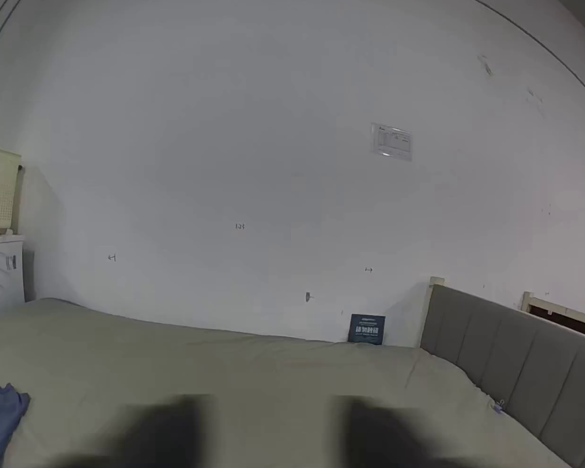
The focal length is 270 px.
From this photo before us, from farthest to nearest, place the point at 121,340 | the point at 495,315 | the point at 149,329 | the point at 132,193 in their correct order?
1. the point at 132,193
2. the point at 149,329
3. the point at 121,340
4. the point at 495,315

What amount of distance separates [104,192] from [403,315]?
1622 millimetres

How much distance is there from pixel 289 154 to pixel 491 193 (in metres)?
1.162

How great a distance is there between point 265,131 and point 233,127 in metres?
0.151

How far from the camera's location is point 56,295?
1.086 metres

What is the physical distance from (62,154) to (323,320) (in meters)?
1.704

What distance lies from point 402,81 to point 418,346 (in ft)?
4.587

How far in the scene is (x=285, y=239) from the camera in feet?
3.911

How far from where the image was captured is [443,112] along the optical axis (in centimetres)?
127.8

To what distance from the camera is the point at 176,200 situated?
1.164 meters

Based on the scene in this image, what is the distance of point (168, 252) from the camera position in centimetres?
115.0

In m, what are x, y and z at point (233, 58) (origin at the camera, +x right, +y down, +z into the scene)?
(-0.285, -0.930, 1.206)

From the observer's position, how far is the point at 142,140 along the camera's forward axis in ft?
3.813

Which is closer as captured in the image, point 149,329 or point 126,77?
point 149,329

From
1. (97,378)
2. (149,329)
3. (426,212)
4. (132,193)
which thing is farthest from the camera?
(426,212)

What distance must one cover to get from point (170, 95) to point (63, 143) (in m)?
0.701

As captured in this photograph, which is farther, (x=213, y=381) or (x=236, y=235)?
(x=236, y=235)

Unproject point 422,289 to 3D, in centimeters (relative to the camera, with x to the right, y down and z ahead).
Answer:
(65.7, 25.8, 123.1)

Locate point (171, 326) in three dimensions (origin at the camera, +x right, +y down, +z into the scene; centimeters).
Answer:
(-52.4, 38.5, 102.3)

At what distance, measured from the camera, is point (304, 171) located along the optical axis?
3.971ft

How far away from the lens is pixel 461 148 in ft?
4.193

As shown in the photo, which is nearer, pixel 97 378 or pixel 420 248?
pixel 97 378

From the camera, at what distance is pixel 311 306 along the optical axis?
3.895 feet
